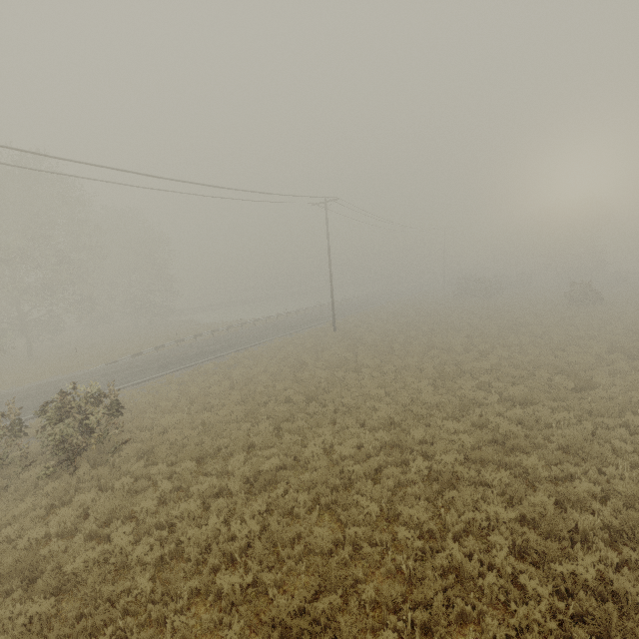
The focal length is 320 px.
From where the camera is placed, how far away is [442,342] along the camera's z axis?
22375mm

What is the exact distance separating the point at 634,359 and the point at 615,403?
7.80 meters

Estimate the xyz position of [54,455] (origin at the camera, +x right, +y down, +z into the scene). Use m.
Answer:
(-9.39, 4.83, 11.32)

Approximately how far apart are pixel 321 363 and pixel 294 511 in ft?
38.3

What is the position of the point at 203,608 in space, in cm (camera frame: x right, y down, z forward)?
(-220, 547, 605)

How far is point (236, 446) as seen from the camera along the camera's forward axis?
10.8m

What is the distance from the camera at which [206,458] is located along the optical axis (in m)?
11.0

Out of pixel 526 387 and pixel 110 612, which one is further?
pixel 526 387

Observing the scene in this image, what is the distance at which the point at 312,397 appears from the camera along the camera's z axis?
14.8m

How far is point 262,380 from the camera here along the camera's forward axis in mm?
18031

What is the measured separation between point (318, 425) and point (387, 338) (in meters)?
13.9

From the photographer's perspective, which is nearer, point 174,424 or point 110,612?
point 110,612

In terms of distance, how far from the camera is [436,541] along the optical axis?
7.03 metres

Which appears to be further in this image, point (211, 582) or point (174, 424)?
point (174, 424)

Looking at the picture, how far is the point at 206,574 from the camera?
249 inches

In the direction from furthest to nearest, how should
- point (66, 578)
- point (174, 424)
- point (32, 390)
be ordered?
point (32, 390) > point (174, 424) > point (66, 578)

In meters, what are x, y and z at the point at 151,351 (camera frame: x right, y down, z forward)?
(-15.29, 2.95, 29.05)

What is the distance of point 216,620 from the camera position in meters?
5.61

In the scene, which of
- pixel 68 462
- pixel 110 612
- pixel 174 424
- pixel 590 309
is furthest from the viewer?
pixel 590 309

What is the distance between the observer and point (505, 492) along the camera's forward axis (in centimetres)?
812

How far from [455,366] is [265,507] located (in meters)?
13.8
